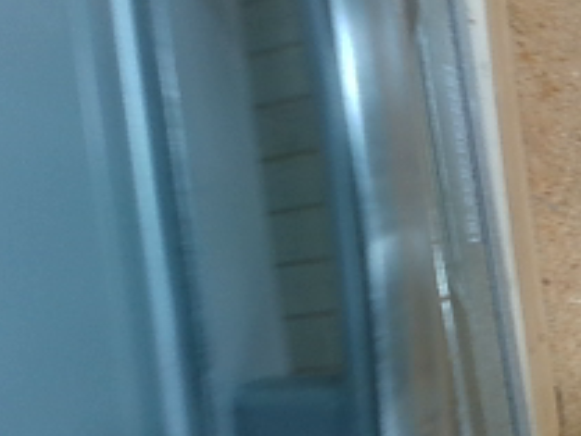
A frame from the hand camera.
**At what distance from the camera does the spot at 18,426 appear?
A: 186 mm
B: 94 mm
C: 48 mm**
A: 186 mm

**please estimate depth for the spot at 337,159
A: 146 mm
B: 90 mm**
A: 146 mm

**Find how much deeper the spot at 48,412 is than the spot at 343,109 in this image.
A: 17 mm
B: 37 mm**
B: 37 mm

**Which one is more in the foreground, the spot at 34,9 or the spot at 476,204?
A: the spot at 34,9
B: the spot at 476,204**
A: the spot at 34,9

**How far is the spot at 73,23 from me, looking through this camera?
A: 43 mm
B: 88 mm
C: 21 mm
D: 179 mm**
D: 179 mm

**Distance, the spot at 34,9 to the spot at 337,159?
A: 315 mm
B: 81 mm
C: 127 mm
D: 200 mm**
B: 81 mm

